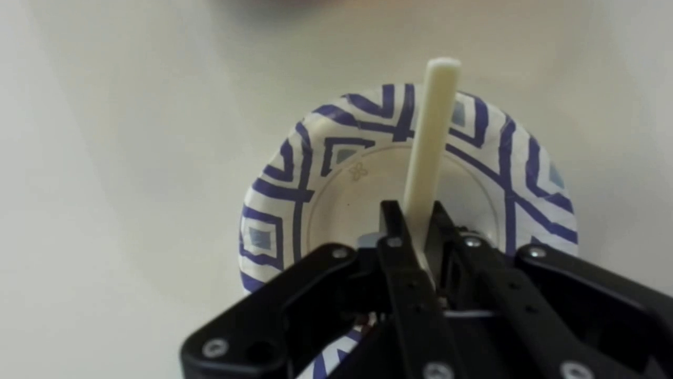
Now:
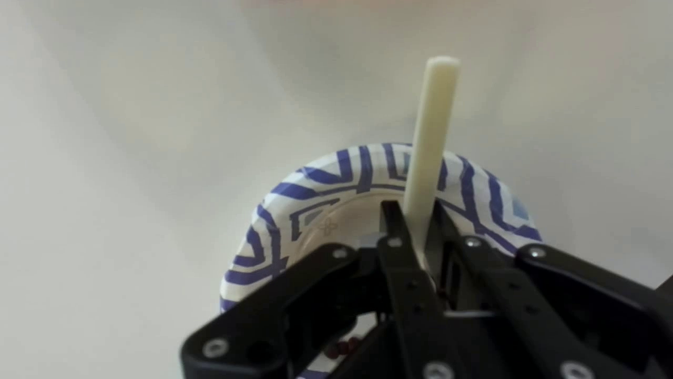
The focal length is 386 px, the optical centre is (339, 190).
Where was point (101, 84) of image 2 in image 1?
[84, 83]
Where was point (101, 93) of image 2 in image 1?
[82, 90]
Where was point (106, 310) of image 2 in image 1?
[48, 286]
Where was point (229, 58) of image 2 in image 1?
[198, 79]
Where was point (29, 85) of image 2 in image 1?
[23, 73]
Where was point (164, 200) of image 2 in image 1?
[118, 196]
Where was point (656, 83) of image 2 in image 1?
[606, 174]
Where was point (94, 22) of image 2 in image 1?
[88, 29]
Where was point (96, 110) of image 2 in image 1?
[75, 104]
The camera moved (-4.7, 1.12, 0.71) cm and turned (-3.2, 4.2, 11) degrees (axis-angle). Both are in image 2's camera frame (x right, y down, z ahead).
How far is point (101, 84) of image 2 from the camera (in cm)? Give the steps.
Same point in image 1: (84, 83)
Lens distortion: small
Without the rotation = (84, 83) rotated by (3.2, -4.2, -11) degrees = (18, 110)
Disparity in x = 18 - 101 = -83 px
Pixels from centre = 18 - 339 = -321 px
Depth = (focal length × move right - pixels from centre × move ahead) / disparity = (386 × (-4.7) - (-321) × 0.71) / (-83) = (-1814.2 - (-227.91)) / (-83) = -1586.29 / (-83) = 19.1 cm
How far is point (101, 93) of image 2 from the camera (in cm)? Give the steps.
Same point in image 1: (82, 90)
Lens distortion: small
Without the rotation = (82, 90) rotated by (3.2, -4.2, -11) degrees = (17, 118)
Disparity in x = 17 - 101 = -84 px
Pixels from centre = 17 - 339 = -322 px
Depth = (focal length × move right - pixels from centre × move ahead) / disparity = (386 × (-4.7) - (-322) × 0.71) / (-84) = (-1814.2 - (-228.62)) / (-84) = -1585.58 / (-84) = 18.9 cm
